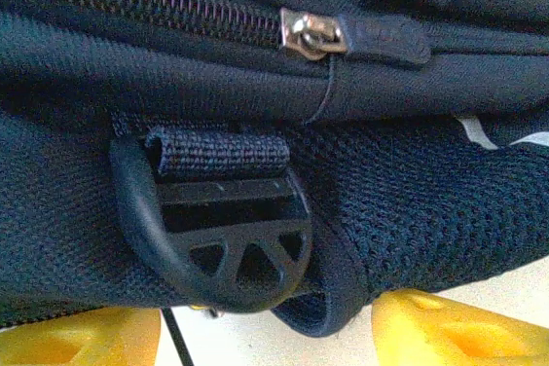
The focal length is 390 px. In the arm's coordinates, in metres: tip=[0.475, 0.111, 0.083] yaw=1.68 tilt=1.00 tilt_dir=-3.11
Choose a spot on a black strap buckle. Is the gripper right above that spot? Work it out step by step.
Black strap buckle: pixel (217, 239)
Going straight down, the gripper lands at: (264, 307)
Error right in the picture ≈ -0.013 m
Error up in the picture ≈ 0.004 m
Picture right, in the arm's axes = (cos(yaw), sin(yaw)) = (cos(1.68), sin(1.68)) = (-0.109, 0.994)
Picture up, in the arm's axes = (-sin(yaw), cos(yaw)) = (-0.994, -0.109)
Move = error right × picture right + error up × picture up = -0.013 × (-0.109, 0.994) + 0.004 × (-0.994, -0.109) = (-0.003, -0.013) m
New position = tip + move = (0.475, 0.111) + (-0.003, -0.013) = (0.472, 0.098) m
Distance to move = √((-0.003)² + (-0.013)²) = 0.013 m
Lined up (within 0.02 m)? 0.013 < 0.02, so yes
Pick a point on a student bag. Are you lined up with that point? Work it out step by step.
Student bag: pixel (42, 210)
Going straight down, the gripper lands at: (264, 307)
Error right in the picture ≈ -0.040 m
Error up in the picture ≈ 0.006 m
Picture right, in the arm's axes = (cos(yaw), sin(yaw)) = (cos(1.68), sin(1.68)) = (-0.109, 0.994)
Picture up, in the arm's axes = (-sin(yaw), cos(yaw)) = (-0.994, -0.109)
Move = error right × picture right + error up × picture up = -0.040 × (-0.109, 0.994) + 0.006 × (-0.994, -0.109) = (-0.002, -0.040) m
New position = tip + move = (0.475, 0.111) + (-0.002, -0.040) = (0.473, 0.071) m
Distance to move = √((-0.002)² + (-0.040)²) = 0.040 m
Lined up (within 0.02 m)? 0.040 ≥ 0.02, so no
